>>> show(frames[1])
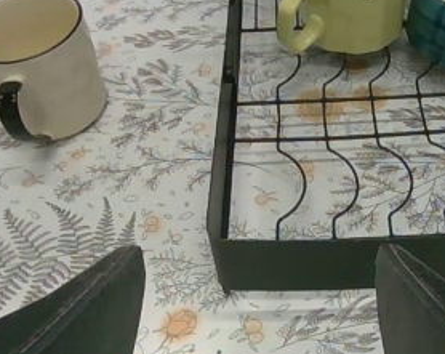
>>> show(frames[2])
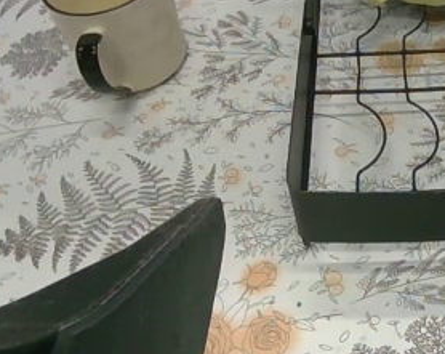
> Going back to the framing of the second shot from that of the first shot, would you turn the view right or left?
Left
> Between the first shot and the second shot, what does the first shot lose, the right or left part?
Left
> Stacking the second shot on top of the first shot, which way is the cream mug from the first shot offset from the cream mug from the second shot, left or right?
Left
